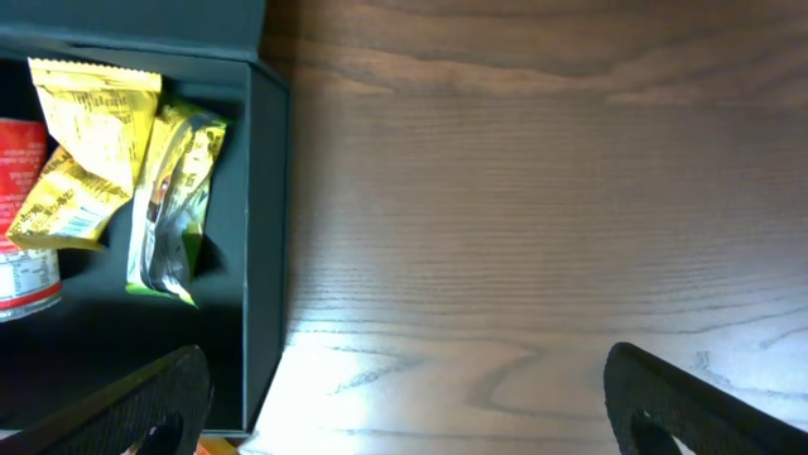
Need the yellow-green snack packet at pixel column 169, row 206's length. Report lengths in mm. Say it as you would aloud.
Answer:
one hundred nine millimetres
How far is the red can from where the picture was taken (mm)? Say it as you would aloud.
Answer:
two hundred eleven millimetres
